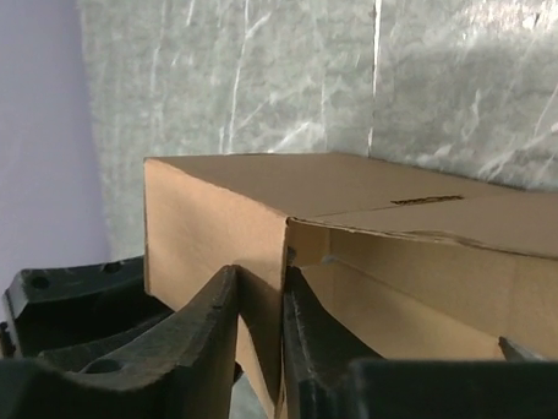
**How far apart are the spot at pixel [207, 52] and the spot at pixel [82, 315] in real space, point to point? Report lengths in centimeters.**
About 20.8 cm

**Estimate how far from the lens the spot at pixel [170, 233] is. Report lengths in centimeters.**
About 18.5 cm

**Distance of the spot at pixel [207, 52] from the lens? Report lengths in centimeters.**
About 34.4 cm

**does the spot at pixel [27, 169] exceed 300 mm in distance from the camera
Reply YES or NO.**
YES

